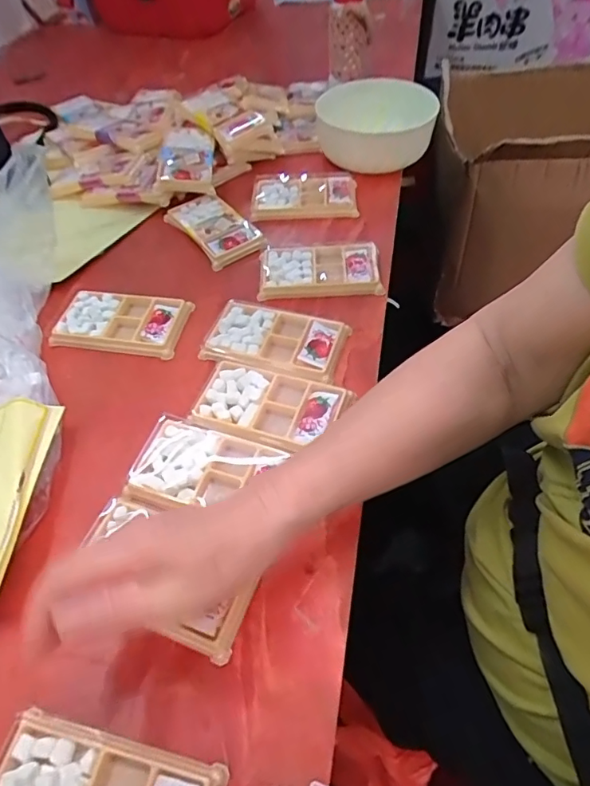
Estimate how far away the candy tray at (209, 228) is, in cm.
63.8
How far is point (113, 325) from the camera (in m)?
0.54
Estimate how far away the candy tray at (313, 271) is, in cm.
57.9
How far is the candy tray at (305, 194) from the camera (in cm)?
66.7
